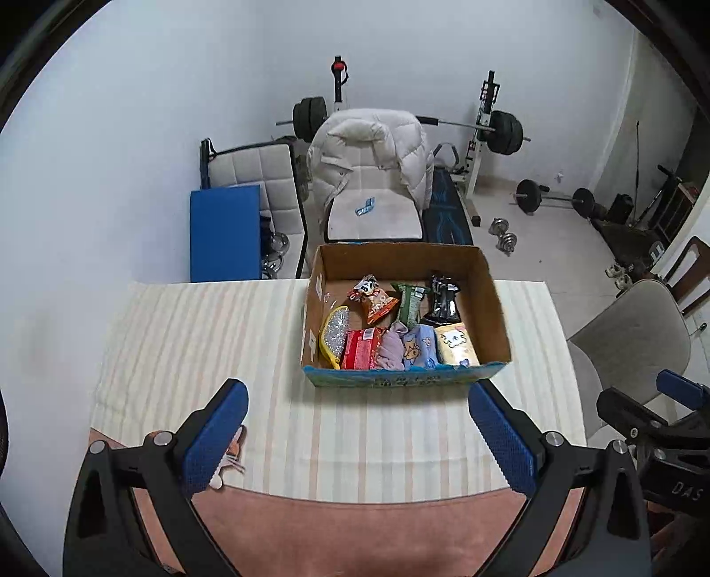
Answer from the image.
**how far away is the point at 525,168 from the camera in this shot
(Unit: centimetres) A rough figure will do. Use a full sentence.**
The camera sees the point at 525,168 at a depth of 189 centimetres.

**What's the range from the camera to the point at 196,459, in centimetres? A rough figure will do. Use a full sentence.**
The point at 196,459 has a depth from the camera of 7 centimetres.

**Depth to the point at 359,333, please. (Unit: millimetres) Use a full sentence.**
The camera is separated from the point at 359,333 by 484 millimetres.

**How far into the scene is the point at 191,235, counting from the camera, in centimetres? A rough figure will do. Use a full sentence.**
The point at 191,235 is at a depth of 90 centimetres.

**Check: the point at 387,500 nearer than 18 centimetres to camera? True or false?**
false

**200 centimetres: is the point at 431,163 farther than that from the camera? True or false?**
false

